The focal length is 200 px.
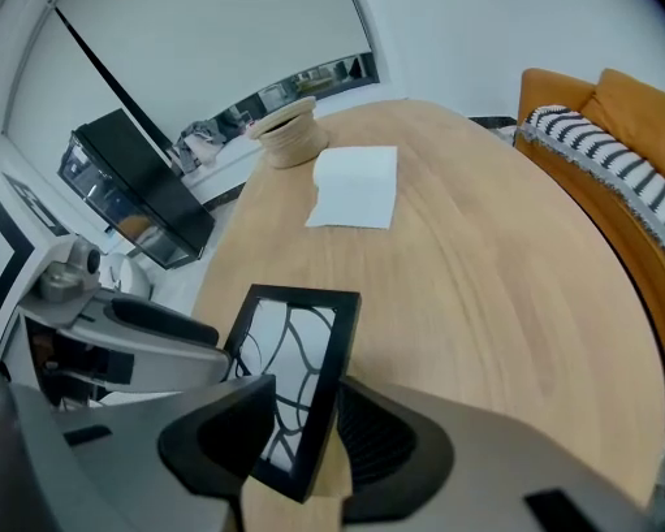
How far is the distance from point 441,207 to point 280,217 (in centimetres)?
19.9

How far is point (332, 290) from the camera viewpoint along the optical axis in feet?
0.516

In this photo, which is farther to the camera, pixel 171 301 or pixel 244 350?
pixel 171 301

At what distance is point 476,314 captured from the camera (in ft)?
0.407

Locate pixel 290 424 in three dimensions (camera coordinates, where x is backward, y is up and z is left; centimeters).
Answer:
(-10.4, -10.5, 2.5)

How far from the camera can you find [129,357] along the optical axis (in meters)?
0.058

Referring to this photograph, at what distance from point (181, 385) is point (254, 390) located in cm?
6.1

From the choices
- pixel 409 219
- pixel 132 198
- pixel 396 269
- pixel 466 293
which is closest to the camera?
pixel 466 293

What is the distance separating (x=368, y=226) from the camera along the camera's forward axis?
203 mm

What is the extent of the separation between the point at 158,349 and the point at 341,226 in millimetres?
194

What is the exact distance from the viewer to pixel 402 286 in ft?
0.505

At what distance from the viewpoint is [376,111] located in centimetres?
45.1

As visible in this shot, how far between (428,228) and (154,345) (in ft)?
0.747

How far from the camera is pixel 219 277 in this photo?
230 mm

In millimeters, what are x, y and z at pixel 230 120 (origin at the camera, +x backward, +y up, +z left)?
(-1264, 1197, 768)

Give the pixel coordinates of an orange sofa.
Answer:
[655,119]

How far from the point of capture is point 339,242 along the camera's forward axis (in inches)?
8.00

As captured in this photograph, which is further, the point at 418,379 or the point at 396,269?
the point at 396,269
